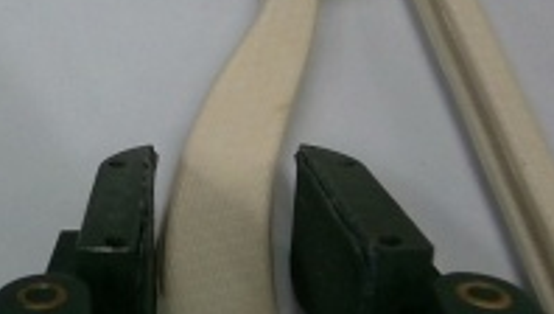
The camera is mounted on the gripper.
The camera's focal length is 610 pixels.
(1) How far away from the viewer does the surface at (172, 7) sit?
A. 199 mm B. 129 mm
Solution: B. 129 mm
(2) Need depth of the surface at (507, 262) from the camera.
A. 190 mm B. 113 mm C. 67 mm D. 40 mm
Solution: B. 113 mm
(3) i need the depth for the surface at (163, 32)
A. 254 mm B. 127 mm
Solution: B. 127 mm
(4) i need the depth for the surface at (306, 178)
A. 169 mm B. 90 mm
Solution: B. 90 mm
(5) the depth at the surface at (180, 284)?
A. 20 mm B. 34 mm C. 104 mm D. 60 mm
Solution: C. 104 mm
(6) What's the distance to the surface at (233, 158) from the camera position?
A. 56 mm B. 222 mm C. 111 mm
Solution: C. 111 mm
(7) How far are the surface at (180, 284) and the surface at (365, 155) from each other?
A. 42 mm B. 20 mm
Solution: A. 42 mm
